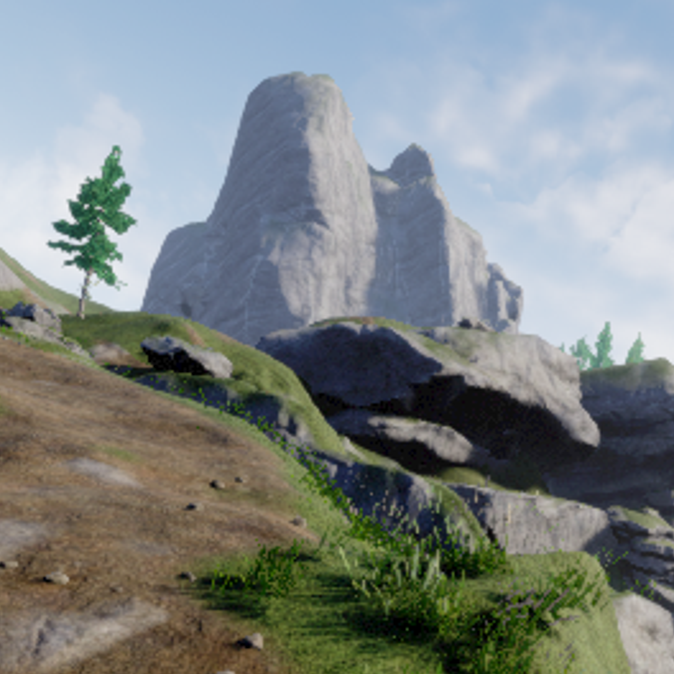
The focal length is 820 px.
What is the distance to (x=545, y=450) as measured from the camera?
211 feet

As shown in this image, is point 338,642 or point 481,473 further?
point 481,473

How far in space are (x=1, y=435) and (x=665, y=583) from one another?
62383 millimetres

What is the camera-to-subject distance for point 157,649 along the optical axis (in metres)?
7.92

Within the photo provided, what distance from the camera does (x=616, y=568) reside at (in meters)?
63.7

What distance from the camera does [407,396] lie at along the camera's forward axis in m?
55.7

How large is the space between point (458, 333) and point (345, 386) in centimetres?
1097

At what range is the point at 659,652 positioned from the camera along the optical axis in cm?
1589

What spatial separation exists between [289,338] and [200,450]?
41773 millimetres

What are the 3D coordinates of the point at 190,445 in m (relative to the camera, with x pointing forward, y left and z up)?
(20.54, 3.34, -2.79)

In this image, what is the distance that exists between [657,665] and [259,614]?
35.3 ft

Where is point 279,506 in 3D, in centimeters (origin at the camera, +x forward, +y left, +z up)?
(1651, 105, -350)

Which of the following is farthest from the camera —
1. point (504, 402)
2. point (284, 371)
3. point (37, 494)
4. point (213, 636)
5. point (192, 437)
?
point (504, 402)

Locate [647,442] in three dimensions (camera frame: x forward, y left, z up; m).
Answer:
(68.85, -27.82, -9.61)

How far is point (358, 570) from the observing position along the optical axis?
11.2 meters

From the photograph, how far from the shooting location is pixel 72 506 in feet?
40.5

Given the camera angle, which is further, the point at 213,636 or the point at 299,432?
the point at 299,432

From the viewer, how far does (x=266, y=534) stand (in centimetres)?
1238

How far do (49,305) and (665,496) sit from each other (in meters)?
57.0

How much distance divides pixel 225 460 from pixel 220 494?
9.02 feet

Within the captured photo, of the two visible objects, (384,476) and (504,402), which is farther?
(504,402)

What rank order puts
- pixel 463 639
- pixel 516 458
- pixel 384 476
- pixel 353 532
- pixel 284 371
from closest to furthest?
1. pixel 463 639
2. pixel 353 532
3. pixel 384 476
4. pixel 284 371
5. pixel 516 458

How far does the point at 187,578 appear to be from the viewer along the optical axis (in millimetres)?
9775
